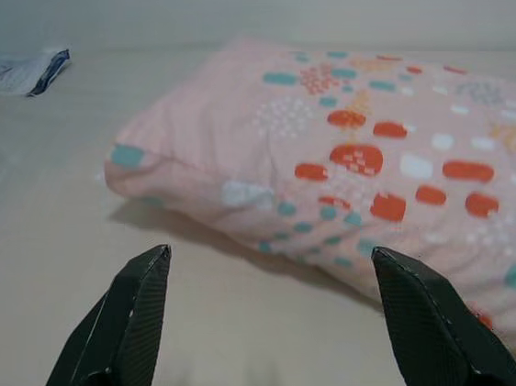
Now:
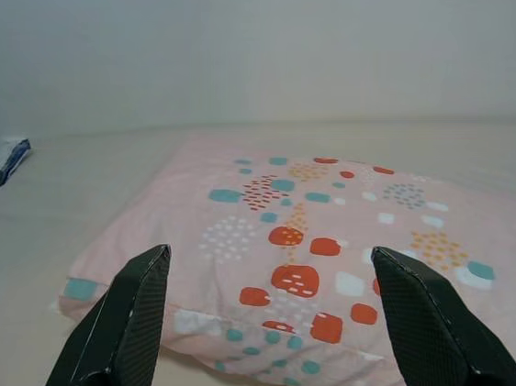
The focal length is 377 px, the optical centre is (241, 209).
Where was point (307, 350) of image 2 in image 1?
[365, 228]
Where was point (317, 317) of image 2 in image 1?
[378, 196]
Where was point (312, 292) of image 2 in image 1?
[374, 172]
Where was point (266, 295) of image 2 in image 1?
[324, 171]
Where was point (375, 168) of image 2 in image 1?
[445, 67]
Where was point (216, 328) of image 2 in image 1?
[267, 202]
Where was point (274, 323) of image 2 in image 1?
[330, 198]
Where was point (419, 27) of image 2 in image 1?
out of view
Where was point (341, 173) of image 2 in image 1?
[407, 69]
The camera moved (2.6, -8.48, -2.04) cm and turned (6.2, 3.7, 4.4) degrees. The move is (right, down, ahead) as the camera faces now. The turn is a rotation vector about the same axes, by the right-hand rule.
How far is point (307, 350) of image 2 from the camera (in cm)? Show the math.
In image 1: (365, 228)
Lens distortion: small
With the camera's turn undone = (365, 228) rotated by (-6.2, -3.7, -4.4) degrees = (342, 260)
Shift in y = 260 − 350 = -90 px
Pixels from centre = 260 − 209 = 51 px
Depth = (focal length × move down − pixels from centre × move ahead) / shift = (377 × (-8.48) − 51 × (-2.04)) / (-90) = (-3196.96 − (-104.04)) / (-90) = -3092.92 / (-90) = 34.4 cm
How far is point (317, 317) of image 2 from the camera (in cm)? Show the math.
In image 1: (378, 196)
Lens distortion: small
With the camera's turn undone = (378, 196) rotated by (-6.2, -3.7, -4.4) degrees = (351, 227)
Shift in y = 227 − 317 = -90 px
Pixels from centre = 227 − 209 = 18 px
Depth = (focal length × move down − pixels from centre × move ahead) / shift = (377 × (-8.48) − 18 × (-2.04)) / (-90) = (-3196.96 − (-36.72)) / (-90) = -3160.24 / (-90) = 35.1 cm
